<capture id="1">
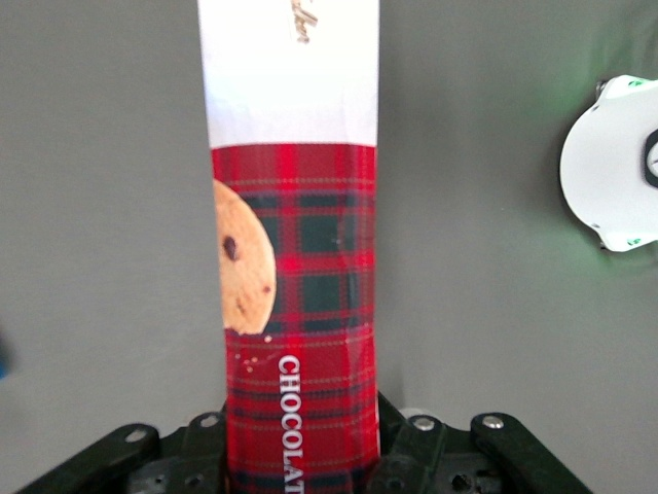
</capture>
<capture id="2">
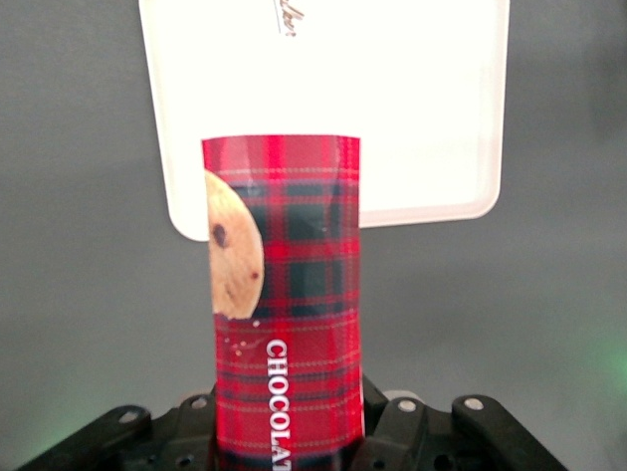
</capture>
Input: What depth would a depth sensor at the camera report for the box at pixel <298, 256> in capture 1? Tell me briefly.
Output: Approximately 8.7 cm.
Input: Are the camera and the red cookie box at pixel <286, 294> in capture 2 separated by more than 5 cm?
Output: Yep
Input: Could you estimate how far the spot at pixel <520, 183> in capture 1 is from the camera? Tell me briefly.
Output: 41.2 cm or so.
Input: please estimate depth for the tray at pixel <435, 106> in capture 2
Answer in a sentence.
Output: The depth is 44.3 cm.
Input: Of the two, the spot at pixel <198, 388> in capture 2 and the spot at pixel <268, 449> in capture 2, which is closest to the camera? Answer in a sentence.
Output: The spot at pixel <268, 449> in capture 2 is closer to the camera.
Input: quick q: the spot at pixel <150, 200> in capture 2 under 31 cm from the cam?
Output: Nope
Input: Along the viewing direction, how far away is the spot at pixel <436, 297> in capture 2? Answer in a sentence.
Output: That's 49.9 cm.
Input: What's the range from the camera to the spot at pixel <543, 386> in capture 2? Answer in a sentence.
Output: It's roughly 54.9 cm from the lens.
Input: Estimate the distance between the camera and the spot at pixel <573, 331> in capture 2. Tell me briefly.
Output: 53.4 cm from the camera.
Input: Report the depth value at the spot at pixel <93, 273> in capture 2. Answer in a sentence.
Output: I'd say 43.9 cm.
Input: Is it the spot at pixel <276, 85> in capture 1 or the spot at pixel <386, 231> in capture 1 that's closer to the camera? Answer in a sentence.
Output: The spot at pixel <276, 85> in capture 1 sits closer.
